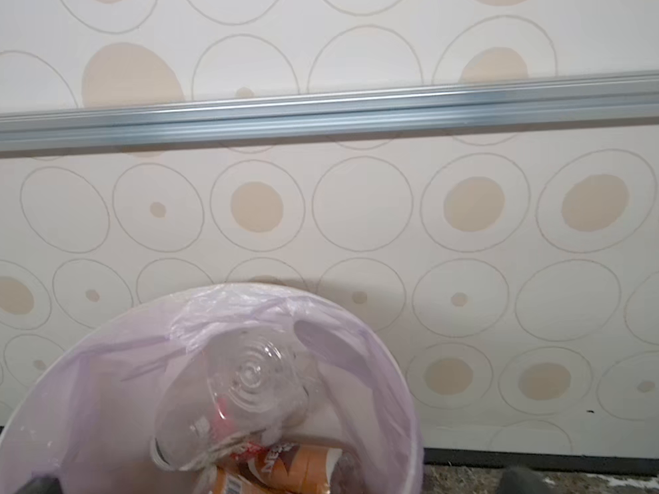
Q1. camera distance: the spot at pixel (372, 180) less than the spot at pixel (275, 46)? (Y/N)
A1. N

Q2. closest to cam between the spot at pixel (534, 158) and the spot at pixel (578, 469)?
A2. The spot at pixel (534, 158)

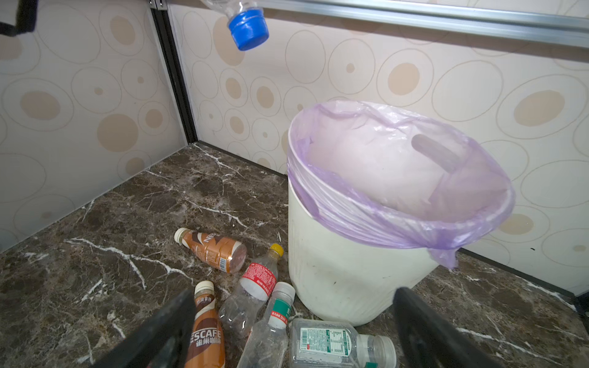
Q3. closest to cam between the spot at pixel (84, 24) and the spot at pixel (329, 218)?
A3. The spot at pixel (329, 218)

